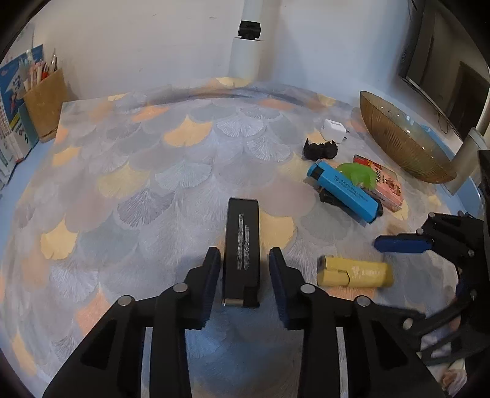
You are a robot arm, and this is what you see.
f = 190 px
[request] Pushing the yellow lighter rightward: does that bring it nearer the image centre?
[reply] no
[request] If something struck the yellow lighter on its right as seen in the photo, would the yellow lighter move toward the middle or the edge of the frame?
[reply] the middle
